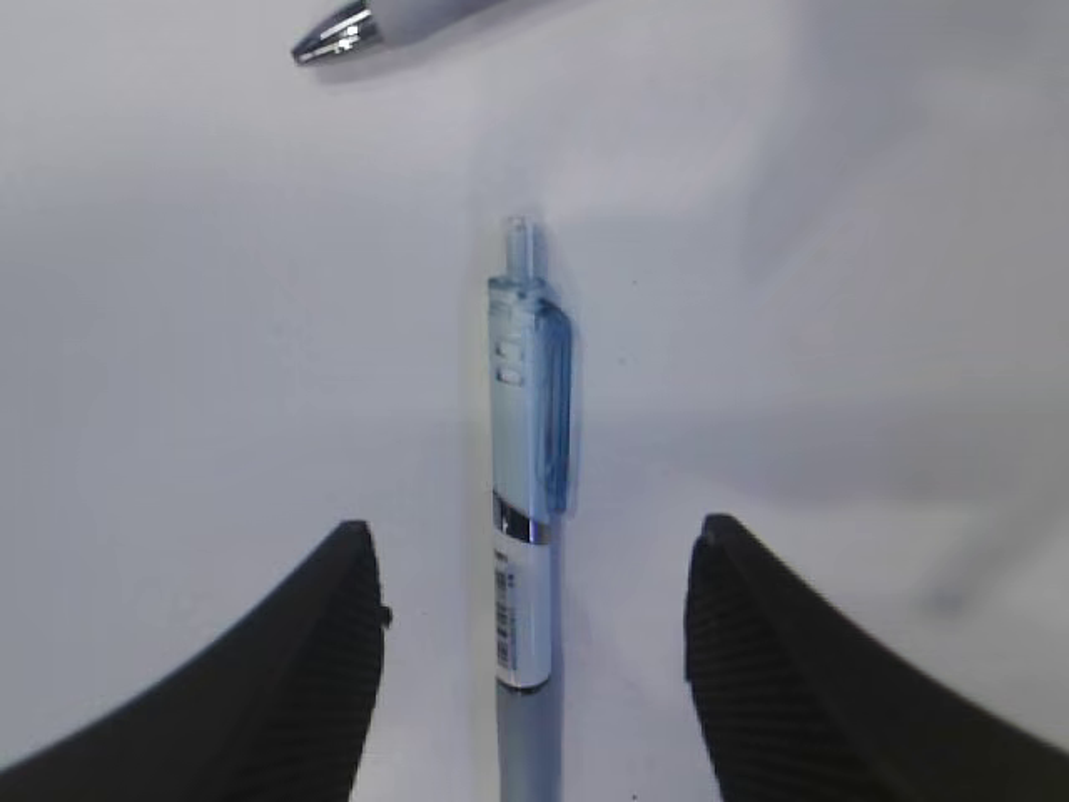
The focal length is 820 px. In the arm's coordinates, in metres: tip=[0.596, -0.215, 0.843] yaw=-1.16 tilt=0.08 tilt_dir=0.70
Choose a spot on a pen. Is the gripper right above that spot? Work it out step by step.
Pen: pixel (528, 324)
Where the gripper would land: (530, 436)
Error right in the picture ~ 0.000 m
Error up in the picture ~ 0.022 m
Picture right, in the arm's axes = (cos(yaw), sin(yaw)) = (cos(-1.16), sin(-1.16)) = (0.399, -0.917)
Picture up, in the arm's axes = (-sin(yaw), cos(yaw)) = (0.917, 0.399)
Move = error right * picture right + error up * picture up = 0.000 * (0.399, -0.917) + 0.022 * (0.917, 0.399) = (0.020, 0.009) m
Target = tip + move = (0.596, -0.215) + (0.020, 0.009) = (0.616, -0.206) m
Distance to move = sqrt(0.020**2 + 0.009**2) = 0.022 m
Lined up (within 0.02 m)? 0.022 >= 0.02, so no
